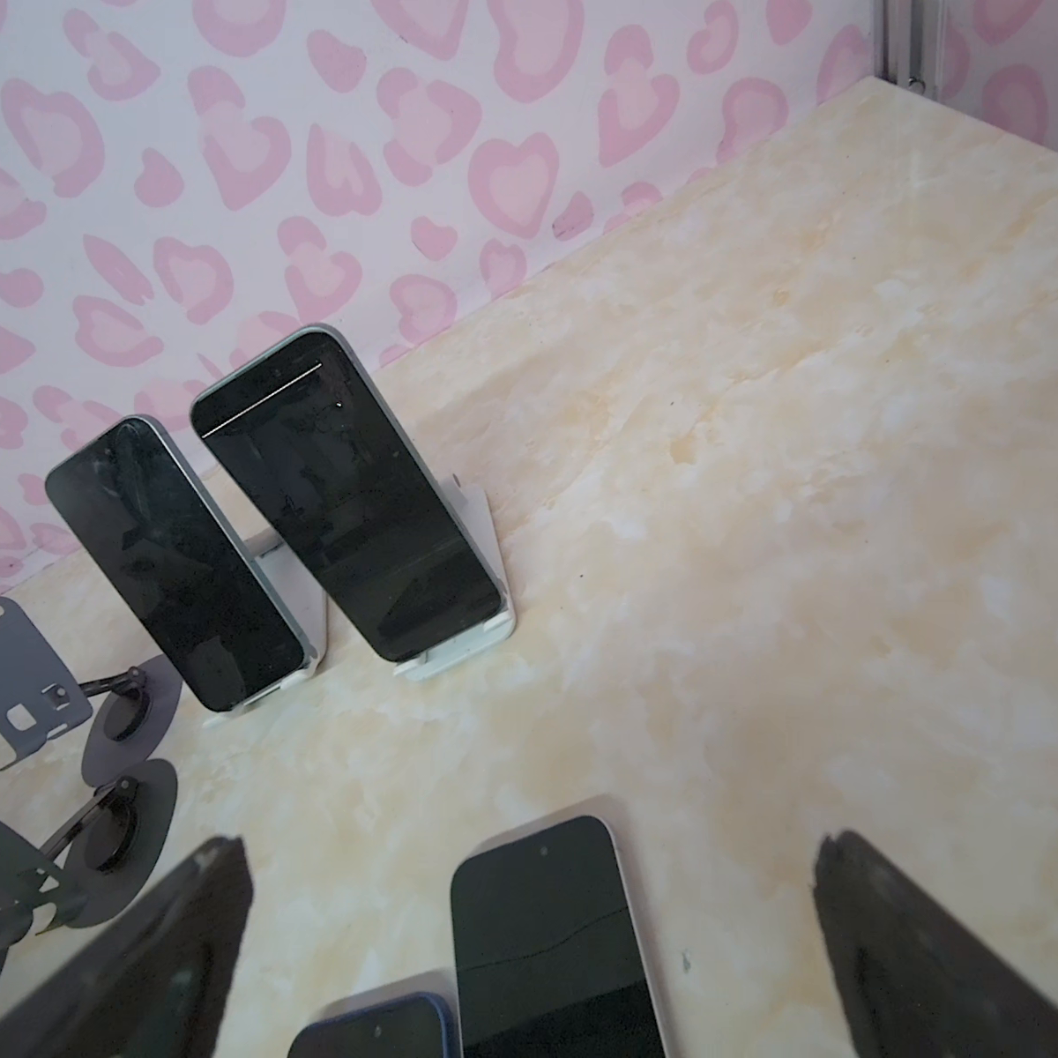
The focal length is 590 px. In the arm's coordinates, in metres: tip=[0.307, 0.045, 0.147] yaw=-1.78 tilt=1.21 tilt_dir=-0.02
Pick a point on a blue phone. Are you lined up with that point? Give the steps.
Blue phone: at (405, 1026)
Spot straight below the gripper: (720, 972)
Error right in the image ≈ -0.113 m
Error up in the image ≈ -0.013 m
Image right, in the arm's axes = (cos(yaw), sin(yaw)) = (cos(-1.78), sin(-1.78)) = (-0.208, -0.978)
Image up, in the arm's axes = (-sin(yaw), cos(yaw)) = (0.978, -0.208)
Move = error right · image right + error up · image up = -0.113 · (-0.208, -0.978) + (-0.013) · (0.978, -0.208) = (0.011, 0.113) m
New position = tip + move = (0.307, 0.045) + (0.011, 0.113) = (0.318, 0.158) m
Distance to move = √(0.011² + 0.113²) = 0.114 m
Lined up (within 0.02 m)? 0.114 ≥ 0.02, so no
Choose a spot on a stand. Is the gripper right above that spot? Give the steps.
Stand: at (493, 629)
Spot straight below the gripper: (720, 972)
Error right in the image ≈ -0.082 m
Error up in the image ≈ 0.132 m
Image right, in the arm's axes = (cos(yaw), sin(yaw)) = (cos(-1.78), sin(-1.78)) = (-0.208, -0.978)
Image up, in the arm's axes = (-sin(yaw), cos(yaw)) = (0.978, -0.208)
Move = error right · image right + error up · image up = -0.082 · (-0.208, -0.978) + 0.132 · (0.978, -0.208) = (0.146, 0.053) m
New position = tip + move = (0.307, 0.045) + (0.146, 0.053) = (0.453, 0.098) m
Distance to move = √(0.146² + 0.053²) = 0.155 m
Lined up (within 0.02 m)? 0.155 ≥ 0.02, so no
